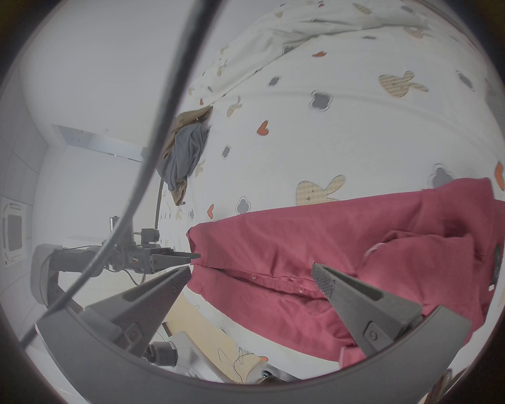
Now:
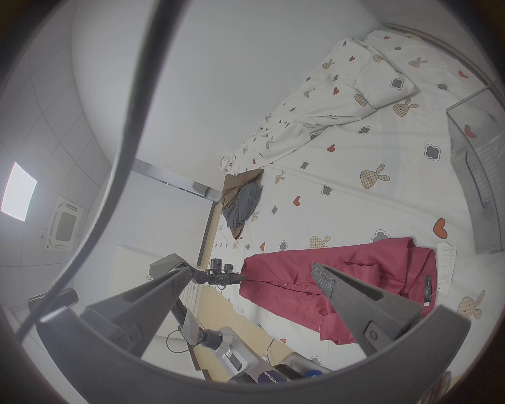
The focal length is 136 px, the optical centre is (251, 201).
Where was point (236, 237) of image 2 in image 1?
[177, 203]
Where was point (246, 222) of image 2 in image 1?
[188, 179]
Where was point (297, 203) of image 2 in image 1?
[265, 132]
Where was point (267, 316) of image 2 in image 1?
[231, 325]
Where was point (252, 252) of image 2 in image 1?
[196, 221]
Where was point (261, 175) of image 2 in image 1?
[209, 113]
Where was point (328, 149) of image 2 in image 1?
[314, 55]
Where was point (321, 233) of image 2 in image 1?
[321, 176]
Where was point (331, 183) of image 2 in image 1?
[328, 89]
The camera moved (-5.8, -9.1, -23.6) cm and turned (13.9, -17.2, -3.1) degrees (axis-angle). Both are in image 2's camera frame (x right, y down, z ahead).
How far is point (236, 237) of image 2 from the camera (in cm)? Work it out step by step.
Match in image 1: (177, 203)
Lens distortion: too large to triangulate
Estimated depth ≈ 90.3 cm
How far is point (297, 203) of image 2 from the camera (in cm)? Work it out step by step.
Match in image 1: (265, 132)
Lens distortion: too large to triangulate
Estimated depth ≈ 53.4 cm
